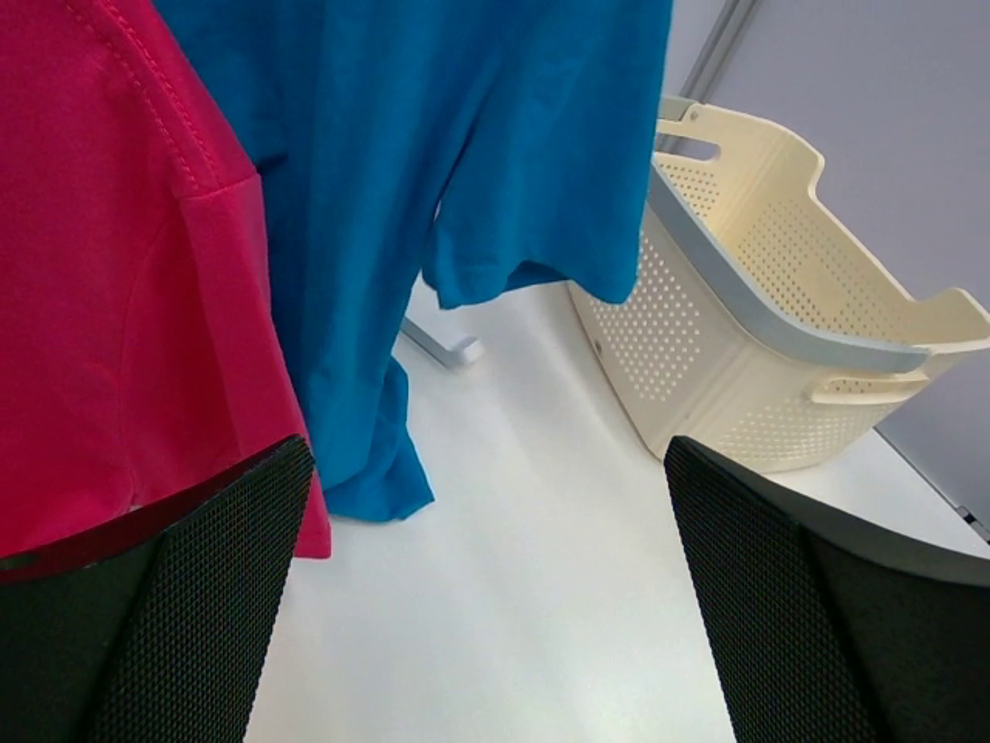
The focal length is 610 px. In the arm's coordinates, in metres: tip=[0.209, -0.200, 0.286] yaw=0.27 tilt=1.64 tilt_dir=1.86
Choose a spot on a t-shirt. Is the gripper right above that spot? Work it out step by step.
T-shirt: at (146, 378)
Where the gripper would land: (353, 739)
Offset right in the picture: about -0.125 m
Offset up in the picture: about 0.089 m
Picture right, in the arm's axes = (cos(yaw), sin(yaw)) = (cos(0.27), sin(0.27)) = (0.964, 0.267)
Picture up, in the arm's axes = (-sin(yaw), cos(yaw)) = (-0.267, 0.964)
Move = offset right * picture right + offset up * picture up = -0.125 * (0.964, 0.267) + 0.089 * (-0.267, 0.964) = (-0.144, 0.052) m
Goal = tip + move = (0.209, -0.200) + (-0.144, 0.052) = (0.065, -0.148) m
Length of the move = sqrt((-0.144)^2 + 0.052^2) = 0.153 m
Lined up (within 0.02 m)? 0.153 >= 0.02, so no
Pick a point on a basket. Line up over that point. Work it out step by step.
Basket: at (764, 341)
Where the gripper would land: (353, 739)
Offset right in the picture: about 0.225 m
Offset up in the picture: about 0.220 m
Picture right, in the arm's axes = (cos(yaw), sin(yaw)) = (cos(0.27), sin(0.27)) = (0.964, 0.267)
Picture up, in the arm's axes = (-sin(yaw), cos(yaw)) = (-0.267, 0.964)
Move = offset right * picture right + offset up * picture up = 0.225 * (0.964, 0.267) + 0.220 * (-0.267, 0.964) = (0.158, 0.272) m
Goal = tip + move = (0.209, -0.200) + (0.158, 0.272) = (0.367, 0.072) m
Length of the move = sqrt(0.158^2 + 0.272^2) = 0.315 m
Already lined up (within 0.02 m)? 0.315 >= 0.02, so no
